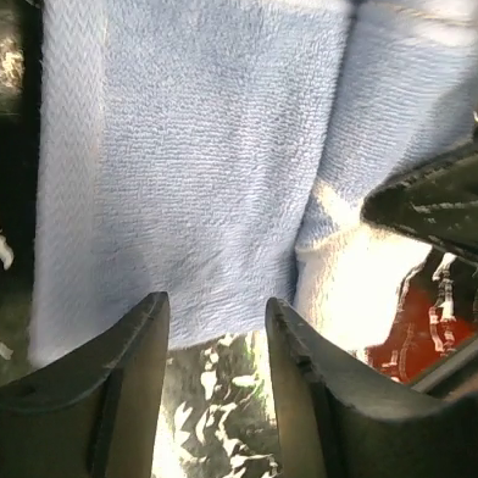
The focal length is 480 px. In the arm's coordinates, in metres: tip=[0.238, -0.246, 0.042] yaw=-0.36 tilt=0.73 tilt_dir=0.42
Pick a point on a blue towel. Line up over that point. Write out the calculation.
Blue towel: pixel (194, 65)
Where the gripper would land: (184, 283)
Offset right in the image ≈ 0.004 m
Offset up in the image ≈ 0.071 m
Image right, in the arm's axes = (cos(yaw), sin(yaw)) = (cos(-0.36), sin(-0.36)) = (0.936, -0.352)
Image up, in the arm's axes = (-sin(yaw), cos(yaw)) = (0.352, 0.936)
Move = offset right · image right + offset up · image up = 0.004 · (0.936, -0.352) + 0.071 · (0.352, 0.936) = (0.029, 0.065) m
New position = tip + move = (0.238, -0.246) + (0.029, 0.065) = (0.267, -0.181) m
Distance to move = √(0.029² + 0.065²) = 0.071 m
Lined up before moving (within 0.02 m)? 0.071 ≥ 0.02, so no
